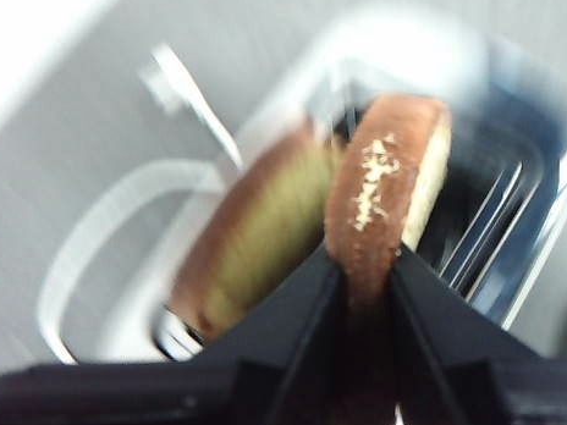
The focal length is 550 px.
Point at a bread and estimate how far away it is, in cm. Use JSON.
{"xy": [263, 228], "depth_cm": 26.8}
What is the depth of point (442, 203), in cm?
29.2
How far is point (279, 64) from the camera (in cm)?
57.4
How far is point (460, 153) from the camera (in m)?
0.299
